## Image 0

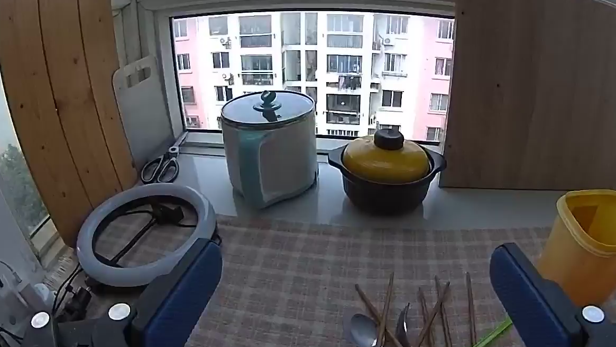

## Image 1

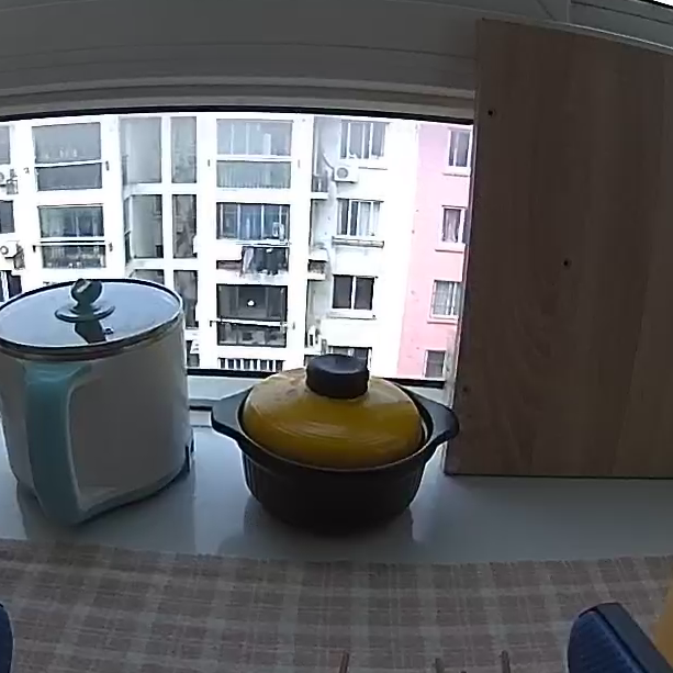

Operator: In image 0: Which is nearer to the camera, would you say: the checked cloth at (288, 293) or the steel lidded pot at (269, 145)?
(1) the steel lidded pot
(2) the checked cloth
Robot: (2)
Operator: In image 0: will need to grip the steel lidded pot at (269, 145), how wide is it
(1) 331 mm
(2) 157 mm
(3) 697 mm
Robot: (2)
